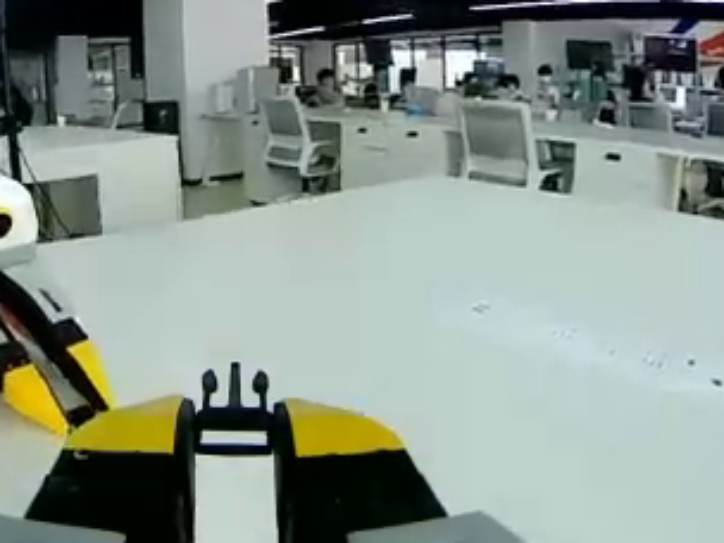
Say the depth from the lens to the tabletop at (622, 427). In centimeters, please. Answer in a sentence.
Looking through the camera, the tabletop at (622, 427) is about 28 cm away.
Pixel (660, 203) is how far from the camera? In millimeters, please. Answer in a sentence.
From where the picture was taken, pixel (660, 203) is about 2021 mm away.
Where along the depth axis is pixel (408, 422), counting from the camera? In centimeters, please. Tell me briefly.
Along the camera's viewing axis, pixel (408, 422) is 30 cm out.
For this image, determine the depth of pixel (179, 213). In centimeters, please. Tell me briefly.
The camera sees pixel (179, 213) at a depth of 215 cm.
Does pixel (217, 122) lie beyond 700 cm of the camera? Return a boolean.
False
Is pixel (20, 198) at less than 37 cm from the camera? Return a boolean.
True
